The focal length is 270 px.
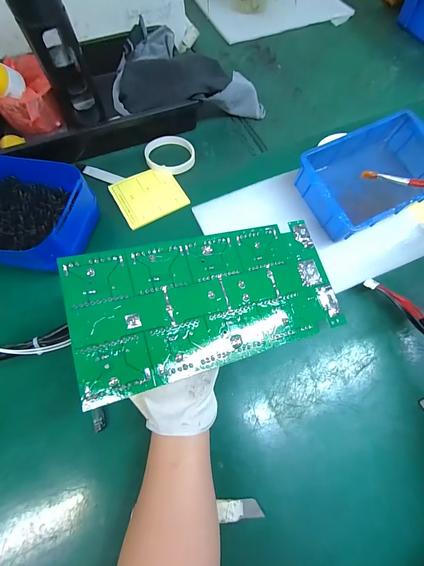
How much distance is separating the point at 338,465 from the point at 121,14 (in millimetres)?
853

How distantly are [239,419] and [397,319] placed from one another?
0.25m

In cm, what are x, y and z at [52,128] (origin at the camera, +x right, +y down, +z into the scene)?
(-30.2, -29.3, 51.7)

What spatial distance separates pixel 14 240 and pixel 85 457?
0.31 metres

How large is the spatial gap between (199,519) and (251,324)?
186 millimetres

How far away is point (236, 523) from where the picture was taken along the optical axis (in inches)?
11.37

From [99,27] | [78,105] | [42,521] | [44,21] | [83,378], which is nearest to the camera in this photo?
[83,378]

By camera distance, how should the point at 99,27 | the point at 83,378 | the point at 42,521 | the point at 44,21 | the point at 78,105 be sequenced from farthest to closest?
the point at 99,27
the point at 78,105
the point at 44,21
the point at 42,521
the point at 83,378

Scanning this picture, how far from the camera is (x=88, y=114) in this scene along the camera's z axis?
51.5cm

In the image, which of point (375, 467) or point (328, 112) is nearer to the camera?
point (375, 467)

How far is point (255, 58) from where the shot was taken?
2.022 ft

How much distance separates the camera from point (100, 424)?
32.6cm

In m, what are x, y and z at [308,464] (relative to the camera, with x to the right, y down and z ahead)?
(0.110, 0.208, 0.312)

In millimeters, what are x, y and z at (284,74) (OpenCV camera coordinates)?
(158, -455, 596)

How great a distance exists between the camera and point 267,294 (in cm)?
30.3

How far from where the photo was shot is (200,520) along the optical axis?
252 millimetres

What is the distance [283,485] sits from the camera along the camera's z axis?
30.4 cm

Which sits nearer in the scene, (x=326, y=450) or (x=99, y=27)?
(x=326, y=450)

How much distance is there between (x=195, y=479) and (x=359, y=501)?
0.19 m

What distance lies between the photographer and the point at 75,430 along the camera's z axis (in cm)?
32.1

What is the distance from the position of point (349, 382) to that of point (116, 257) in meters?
0.32

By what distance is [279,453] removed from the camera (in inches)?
12.49
